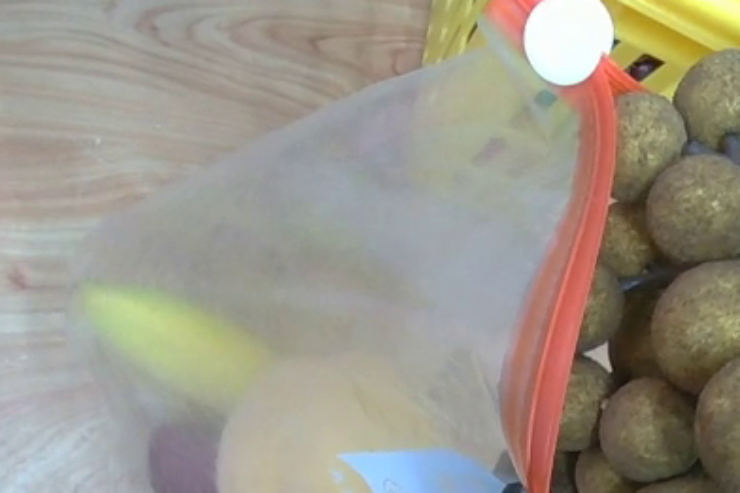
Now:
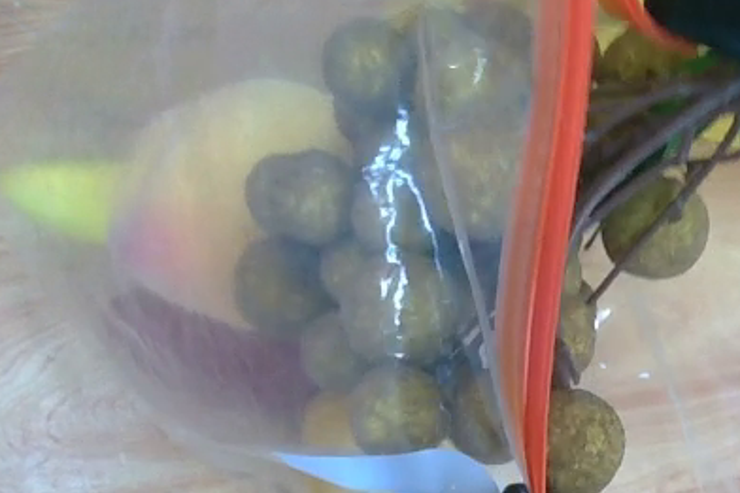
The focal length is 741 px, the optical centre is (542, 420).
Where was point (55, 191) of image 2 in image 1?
[108, 294]
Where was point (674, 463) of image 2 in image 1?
out of view
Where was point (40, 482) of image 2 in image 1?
out of view
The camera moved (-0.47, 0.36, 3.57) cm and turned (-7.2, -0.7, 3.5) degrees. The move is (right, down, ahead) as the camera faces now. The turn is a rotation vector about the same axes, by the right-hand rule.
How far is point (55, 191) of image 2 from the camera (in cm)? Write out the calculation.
In image 1: (108, 294)
Lens distortion: too large to triangulate
Depth ≈ 27.5 cm
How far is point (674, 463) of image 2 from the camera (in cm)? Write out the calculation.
In image 1: out of view, so can't triangulate
Depth ≈ 40.9 cm
